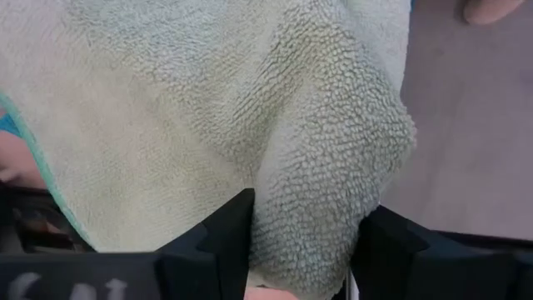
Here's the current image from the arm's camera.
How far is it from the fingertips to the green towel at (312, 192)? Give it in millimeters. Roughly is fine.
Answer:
32
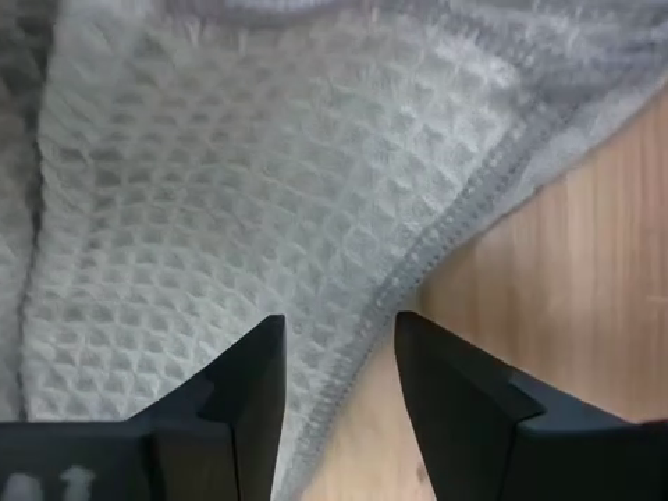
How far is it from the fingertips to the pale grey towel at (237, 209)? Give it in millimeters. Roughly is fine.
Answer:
43
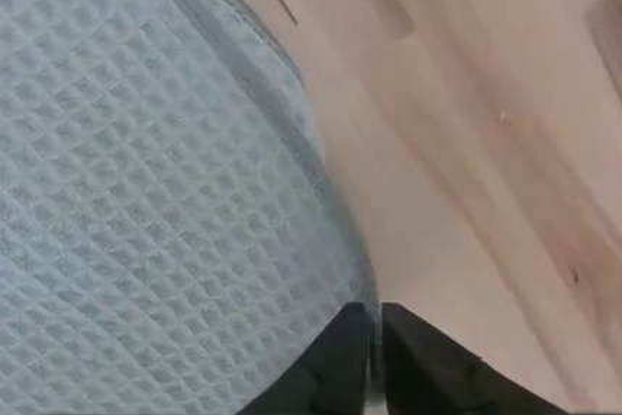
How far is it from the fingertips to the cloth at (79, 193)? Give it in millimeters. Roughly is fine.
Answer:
90
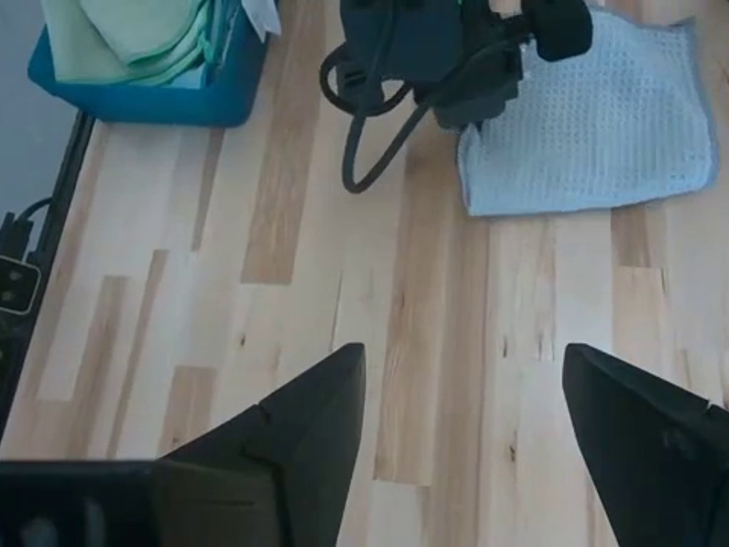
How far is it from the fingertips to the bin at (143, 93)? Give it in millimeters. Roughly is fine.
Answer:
437
